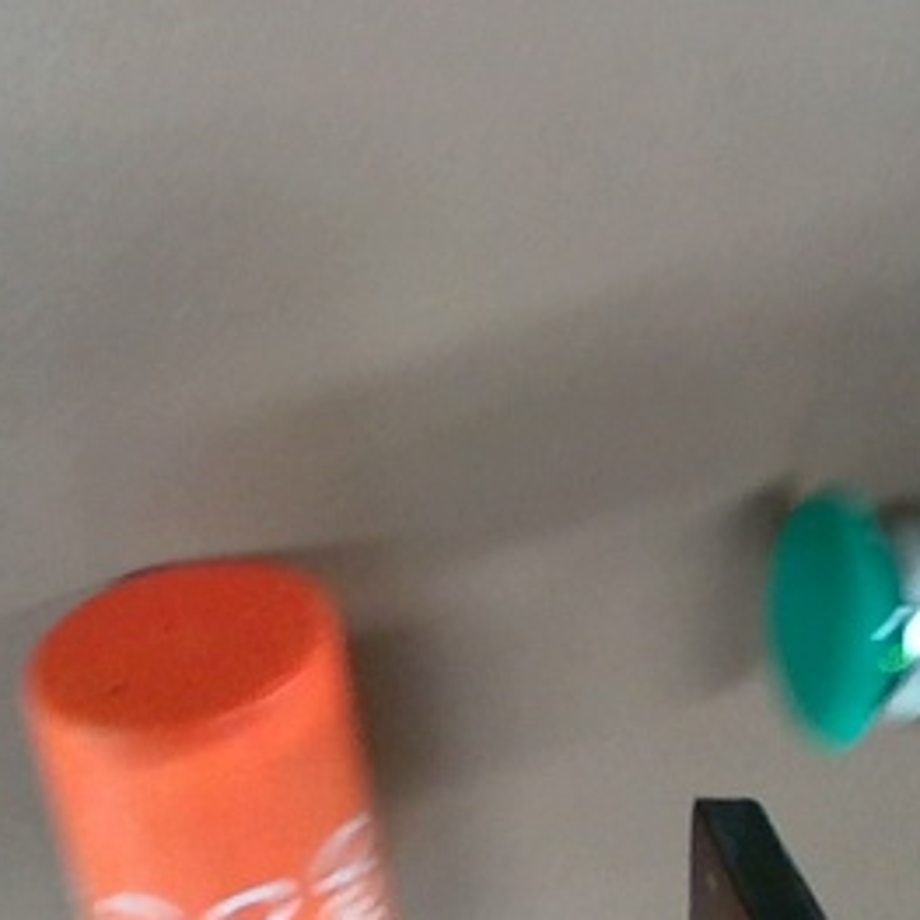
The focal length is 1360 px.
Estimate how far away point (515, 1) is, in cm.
19.0
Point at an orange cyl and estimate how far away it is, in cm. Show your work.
Pixel: (190, 718)
Edges: (72, 881), (372, 831)
Apparent span = √((372 - 72)² + (881 - 831)²) = 304 px
Physical span ≈ 4.5 cm
Distance = focal length · physical span / apparent span = 1360 · 4.5 / 304 = 20.1 cm
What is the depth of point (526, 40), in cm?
19.2
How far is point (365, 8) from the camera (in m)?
0.190
